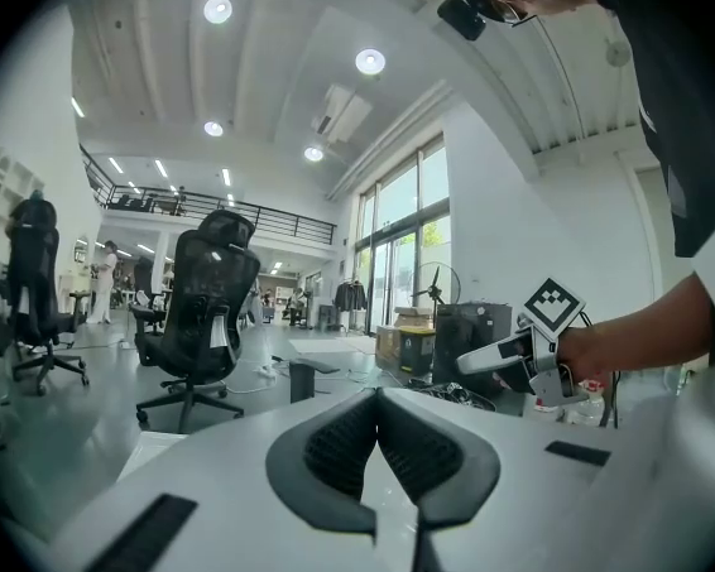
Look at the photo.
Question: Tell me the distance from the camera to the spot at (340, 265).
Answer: about 6.77 m

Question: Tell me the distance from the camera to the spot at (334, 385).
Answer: about 1.79 m

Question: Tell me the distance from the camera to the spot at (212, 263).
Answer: about 0.84 m

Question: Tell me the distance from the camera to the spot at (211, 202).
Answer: about 5.21 m

